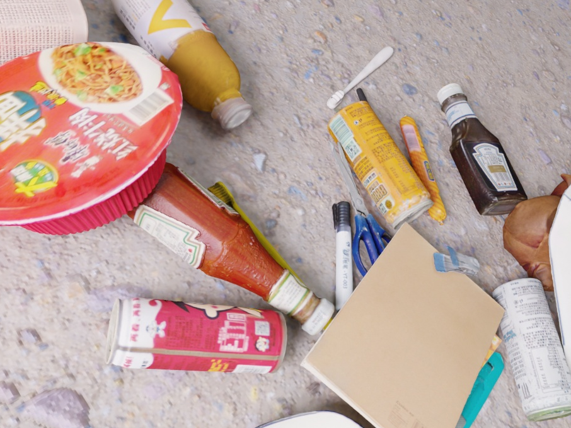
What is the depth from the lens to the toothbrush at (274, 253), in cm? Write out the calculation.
Edge pixels: (211, 185), (306, 286)
Actual size across the line of sight ≈ 13.3 cm
Size in pixels = sqrt((306 - 211)^2 + (286 - 185)^2) = 139 px
Focal length ≈ 580 px
Depth = focal length * actual size / size in pixels = 580 * 13.3 / 139 = 55.5 cm
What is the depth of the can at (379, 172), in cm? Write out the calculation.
Edge pixels: (342, 107), (416, 217)
Actual size across the line of sight ≈ 15.2 cm
Size in pixels = sqrt((416 - 342)^2 + (217 - 107)^2) = 133 px
Depth = focal length * actual size / size in pixels = 580 * 15.2 / 133 = 66.3 cm
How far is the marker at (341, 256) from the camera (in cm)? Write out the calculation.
Edge pixels: (340, 201), (343, 305)
Actual size across the line of sight ≈ 10.8 cm
Size in pixels = sqrt((343 - 340)^2 + (305 - 201)^2) = 104 px
Depth = focal length * actual size / size in pixels = 580 * 10.8 / 104 = 60.2 cm
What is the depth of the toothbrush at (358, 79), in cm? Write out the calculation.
Edge pixels: (327, 107), (392, 47)
Actual size across the line of sight ≈ 11.7 cm
Size in pixels = sqrt((392 - 327)^2 + (107 - 47)^2) = 88 px
Depth = focal length * actual size / size in pixels = 580 * 11.7 / 88 = 77.1 cm
